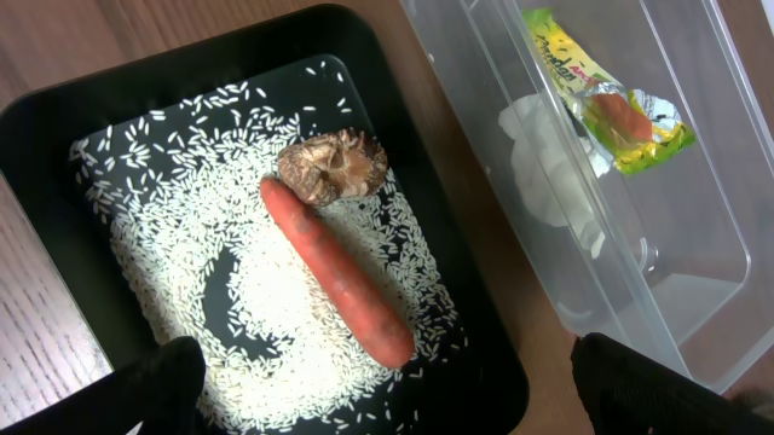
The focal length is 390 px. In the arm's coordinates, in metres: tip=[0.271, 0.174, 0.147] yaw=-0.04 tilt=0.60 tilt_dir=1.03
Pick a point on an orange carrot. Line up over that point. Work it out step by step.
Orange carrot: pixel (336, 272)
Where the gripper would land: (308, 286)
Offset right in the image ≈ 0.013 m
Offset up in the image ≈ 0.011 m
Image right, in the arm's axes = (cos(yaw), sin(yaw)) = (cos(-0.04), sin(-0.04)) = (0.999, -0.040)
Image up, in the arm's axes = (-sin(yaw), cos(yaw)) = (0.040, 0.999)
Move = offset right × image right + offset up × image up = 0.013 × (0.999, -0.040) + 0.011 × (0.040, 0.999) = (0.013, 0.010) m
Target = tip + move = (0.271, 0.174) + (0.013, 0.010) = (0.284, 0.184) m
Length of the move = √(0.013² + 0.010²) = 0.016 m
Lined up before the move (within 0.02 m)? 0.016 < 0.02, so yes
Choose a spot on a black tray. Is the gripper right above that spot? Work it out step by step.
Black tray: pixel (73, 109)
Where the gripper would land: (308, 286)
Offset right in the image ≈ -0.119 m
Offset up in the image ≈ 0.090 m
Image right, in the arm's axes = (cos(yaw), sin(yaw)) = (cos(-0.04), sin(-0.04)) = (0.999, -0.040)
Image up, in the arm's axes = (-sin(yaw), cos(yaw)) = (0.040, 0.999)
Move = offset right × image right + offset up × image up = -0.119 × (0.999, -0.040) + 0.090 × (0.040, 0.999) = (-0.115, 0.095) m
Target = tip + move = (0.271, 0.174) + (-0.115, 0.095) = (0.156, 0.269) m
Length of the move = √((-0.115)² + 0.095²) = 0.149 m
Lined up (within 0.02 m)? 0.149 ≥ 0.02, so no
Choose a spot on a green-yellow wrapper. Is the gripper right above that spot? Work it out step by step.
Green-yellow wrapper: pixel (611, 103)
Where the gripper would land: (308, 286)
Offset right in the image ≈ 0.170 m
Offset up in the image ≈ 0.114 m
Image right, in the arm's axes = (cos(yaw), sin(yaw)) = (cos(-0.04), sin(-0.04)) = (0.999, -0.040)
Image up, in the arm's axes = (-sin(yaw), cos(yaw)) = (0.040, 0.999)
Move = offset right × image right + offset up × image up = 0.170 × (0.999, -0.040) + 0.114 × (0.040, 0.999) = (0.174, 0.107) m
Target = tip + move = (0.271, 0.174) + (0.174, 0.107) = (0.445, 0.281) m
Length of the move = √(0.174² + 0.107²) = 0.204 m
Lined up (within 0.02 m)? 0.204 ≥ 0.02, so no
